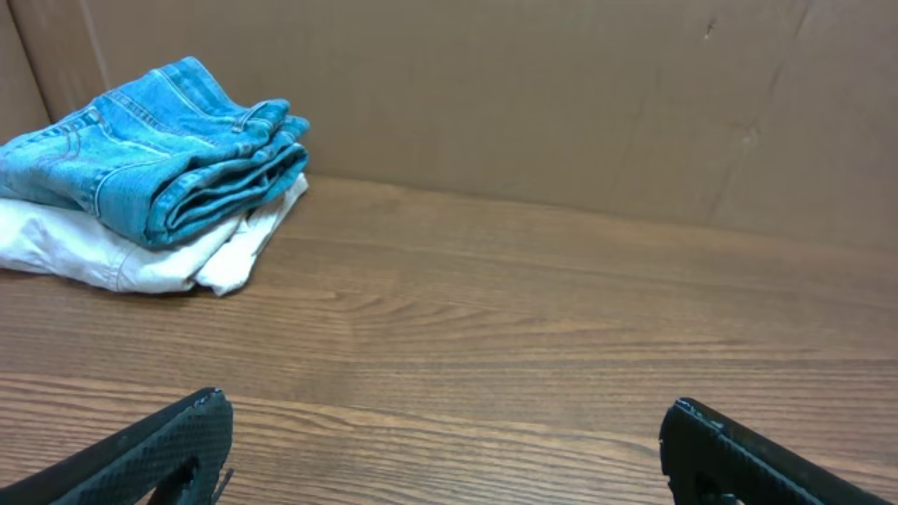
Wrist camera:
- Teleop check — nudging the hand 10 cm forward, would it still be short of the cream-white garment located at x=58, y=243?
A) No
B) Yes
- B
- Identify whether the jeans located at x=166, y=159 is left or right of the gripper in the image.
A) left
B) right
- A
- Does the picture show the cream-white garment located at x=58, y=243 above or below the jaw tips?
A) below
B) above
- B
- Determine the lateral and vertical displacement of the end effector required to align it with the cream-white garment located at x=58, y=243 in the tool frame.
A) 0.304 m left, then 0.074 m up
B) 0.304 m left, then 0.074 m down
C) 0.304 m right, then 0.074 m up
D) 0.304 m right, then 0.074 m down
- B
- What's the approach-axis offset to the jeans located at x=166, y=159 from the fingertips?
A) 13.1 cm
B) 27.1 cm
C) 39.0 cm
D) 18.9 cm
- B
